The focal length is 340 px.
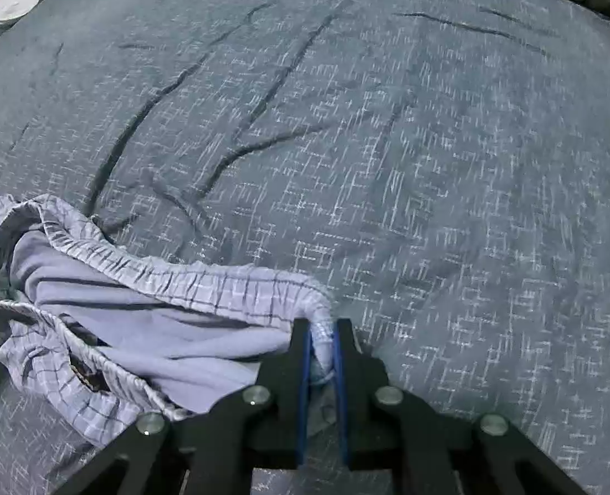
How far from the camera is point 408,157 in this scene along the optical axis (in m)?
0.23

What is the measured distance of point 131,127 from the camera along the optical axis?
0.888 feet

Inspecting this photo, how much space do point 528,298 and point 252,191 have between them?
19.5 cm

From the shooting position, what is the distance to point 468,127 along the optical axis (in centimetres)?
24.2

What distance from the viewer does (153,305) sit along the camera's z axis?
146mm

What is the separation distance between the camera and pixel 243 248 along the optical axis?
213mm

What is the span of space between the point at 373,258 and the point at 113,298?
0.481 ft

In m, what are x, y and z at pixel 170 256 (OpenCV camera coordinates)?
(-0.088, 0.006, 0.213)

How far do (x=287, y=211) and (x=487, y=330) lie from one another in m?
0.14

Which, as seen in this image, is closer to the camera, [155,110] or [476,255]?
[476,255]

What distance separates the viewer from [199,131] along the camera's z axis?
25.8 centimetres

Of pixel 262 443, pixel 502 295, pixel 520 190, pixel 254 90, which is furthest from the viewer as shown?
pixel 254 90

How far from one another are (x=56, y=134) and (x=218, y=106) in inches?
7.77

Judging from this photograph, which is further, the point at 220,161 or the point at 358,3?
the point at 358,3

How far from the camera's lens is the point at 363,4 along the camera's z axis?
353 mm

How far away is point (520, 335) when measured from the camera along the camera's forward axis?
0.553 ft

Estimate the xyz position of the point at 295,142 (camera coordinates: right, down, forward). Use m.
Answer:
(-0.007, -0.078, 0.244)

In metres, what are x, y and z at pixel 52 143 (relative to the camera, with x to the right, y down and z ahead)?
(-0.273, -0.110, 0.280)

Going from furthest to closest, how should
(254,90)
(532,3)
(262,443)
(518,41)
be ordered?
1. (532,3)
2. (518,41)
3. (254,90)
4. (262,443)

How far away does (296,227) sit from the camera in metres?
0.21

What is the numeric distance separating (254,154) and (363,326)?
14.4 centimetres

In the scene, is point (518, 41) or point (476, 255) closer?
point (476, 255)

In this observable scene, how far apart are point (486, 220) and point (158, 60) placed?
36.7 cm
